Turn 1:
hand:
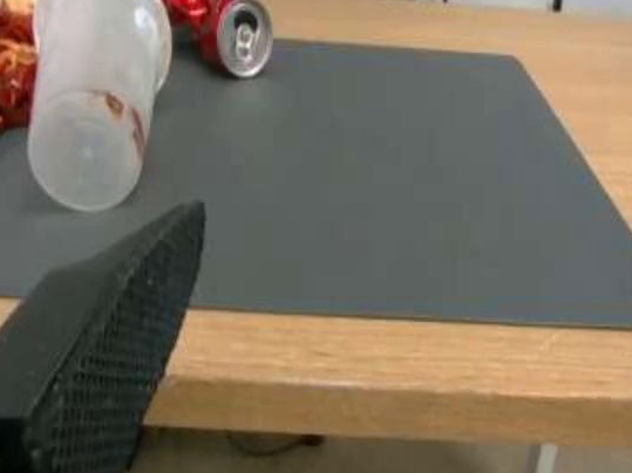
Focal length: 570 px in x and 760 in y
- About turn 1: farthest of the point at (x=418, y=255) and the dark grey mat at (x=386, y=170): The dark grey mat at (x=386, y=170)
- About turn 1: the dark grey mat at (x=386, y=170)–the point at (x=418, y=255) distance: 8.4cm
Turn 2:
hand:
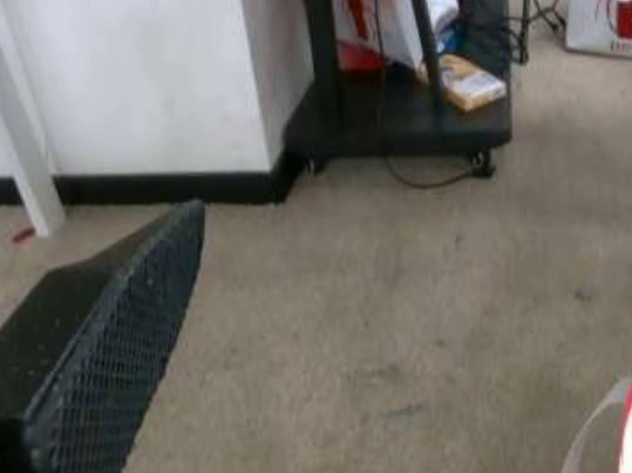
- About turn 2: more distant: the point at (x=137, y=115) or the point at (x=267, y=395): The point at (x=137, y=115)
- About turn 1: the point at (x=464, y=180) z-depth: 34.4cm
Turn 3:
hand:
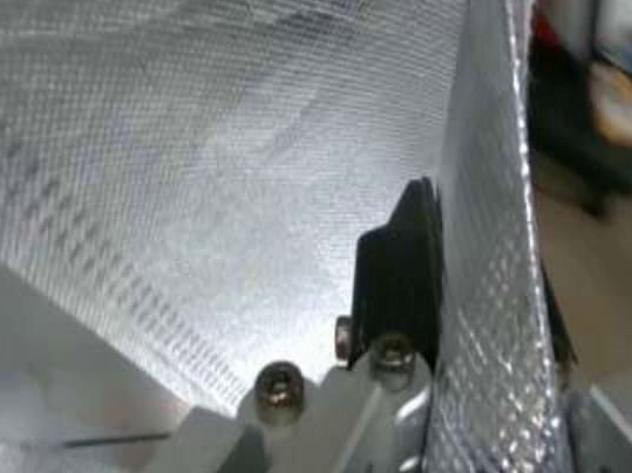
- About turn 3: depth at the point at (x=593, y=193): 85.9cm
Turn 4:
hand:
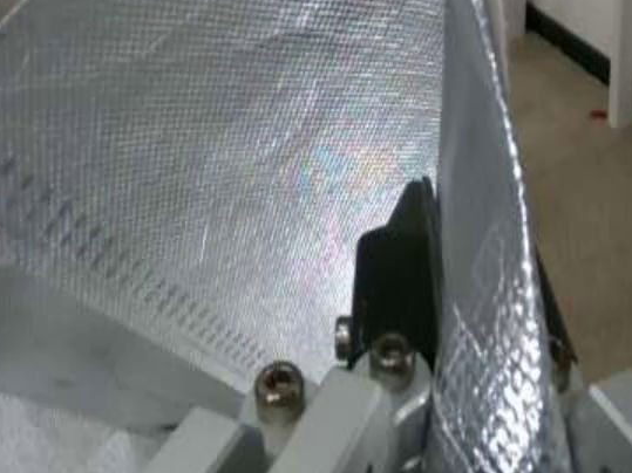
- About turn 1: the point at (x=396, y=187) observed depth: 34.0cm
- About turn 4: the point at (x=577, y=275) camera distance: 83.8cm
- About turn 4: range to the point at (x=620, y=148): 104.3cm
